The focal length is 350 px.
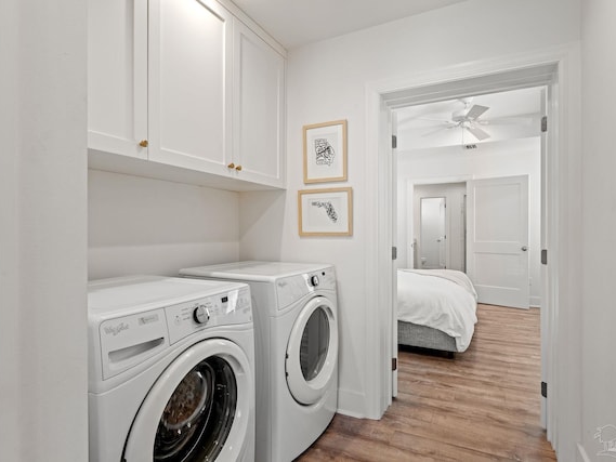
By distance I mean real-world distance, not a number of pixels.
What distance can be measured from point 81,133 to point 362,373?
80.6 inches

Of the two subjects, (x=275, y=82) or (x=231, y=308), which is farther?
(x=275, y=82)

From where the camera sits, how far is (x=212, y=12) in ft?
5.82

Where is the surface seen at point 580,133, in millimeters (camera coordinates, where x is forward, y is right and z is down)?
(1657, 1291, -461)

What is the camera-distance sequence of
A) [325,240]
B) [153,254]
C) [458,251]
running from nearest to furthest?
[153,254] < [325,240] < [458,251]

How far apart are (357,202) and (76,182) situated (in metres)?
1.77

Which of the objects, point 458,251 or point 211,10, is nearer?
point 211,10

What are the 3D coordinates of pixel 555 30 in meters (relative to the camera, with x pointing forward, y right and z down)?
(1.72, 1.22, -0.99)

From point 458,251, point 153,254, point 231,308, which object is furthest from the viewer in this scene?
point 458,251

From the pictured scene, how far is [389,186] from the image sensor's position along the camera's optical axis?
224cm

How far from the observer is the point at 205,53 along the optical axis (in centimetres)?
175

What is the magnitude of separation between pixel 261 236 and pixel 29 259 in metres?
2.02

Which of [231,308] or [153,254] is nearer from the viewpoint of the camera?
[231,308]

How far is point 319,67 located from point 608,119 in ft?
5.25

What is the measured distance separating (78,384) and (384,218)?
1837 mm

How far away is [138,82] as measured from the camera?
4.65 feet

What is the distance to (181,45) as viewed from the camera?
1.62 metres

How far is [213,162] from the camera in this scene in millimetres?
1816

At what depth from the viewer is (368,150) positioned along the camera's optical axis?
2.14 meters

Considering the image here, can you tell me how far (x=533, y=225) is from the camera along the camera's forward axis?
17.0 feet

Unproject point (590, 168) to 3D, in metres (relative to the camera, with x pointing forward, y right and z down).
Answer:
(1.53, 1.24, -0.27)

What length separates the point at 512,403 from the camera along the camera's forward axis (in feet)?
7.56

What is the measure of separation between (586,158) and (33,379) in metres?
2.06
